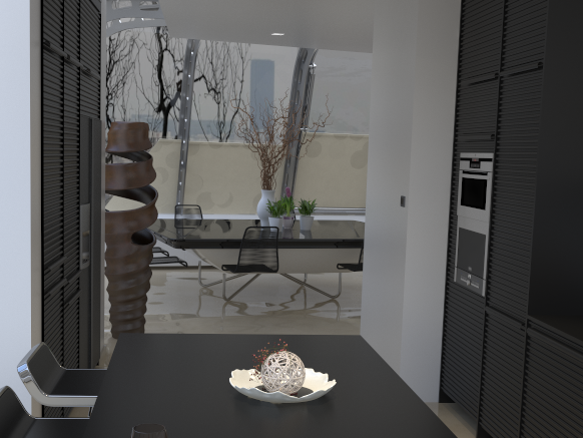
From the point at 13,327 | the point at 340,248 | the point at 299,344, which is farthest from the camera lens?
the point at 340,248

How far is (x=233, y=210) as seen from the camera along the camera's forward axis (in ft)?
41.8

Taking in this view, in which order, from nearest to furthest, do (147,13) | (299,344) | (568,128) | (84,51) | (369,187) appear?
(299,344) → (568,128) → (84,51) → (369,187) → (147,13)

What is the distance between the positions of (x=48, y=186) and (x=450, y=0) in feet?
9.23

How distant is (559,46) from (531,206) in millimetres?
782

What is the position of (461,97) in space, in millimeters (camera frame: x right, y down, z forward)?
(1065, -757, 5616)

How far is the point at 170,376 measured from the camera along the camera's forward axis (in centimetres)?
296

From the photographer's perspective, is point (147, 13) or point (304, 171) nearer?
point (147, 13)

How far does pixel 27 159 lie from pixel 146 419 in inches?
74.3

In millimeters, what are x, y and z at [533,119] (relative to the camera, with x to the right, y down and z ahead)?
(1207, -493, 4458)

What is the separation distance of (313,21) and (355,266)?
253 cm

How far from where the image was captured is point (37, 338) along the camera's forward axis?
4.20 metres

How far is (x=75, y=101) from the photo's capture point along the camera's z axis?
526 centimetres

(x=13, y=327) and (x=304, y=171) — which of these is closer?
(x=13, y=327)

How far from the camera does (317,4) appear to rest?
7.82 meters

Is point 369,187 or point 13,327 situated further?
point 369,187

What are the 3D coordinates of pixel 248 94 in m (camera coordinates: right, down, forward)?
(-0.58, -1.69, 12.25)

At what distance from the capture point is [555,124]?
14.2ft

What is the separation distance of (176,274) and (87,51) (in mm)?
6134

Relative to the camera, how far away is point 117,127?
7.35 metres

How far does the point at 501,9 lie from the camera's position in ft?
16.3

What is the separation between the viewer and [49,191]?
444 cm

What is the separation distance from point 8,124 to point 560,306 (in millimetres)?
2771
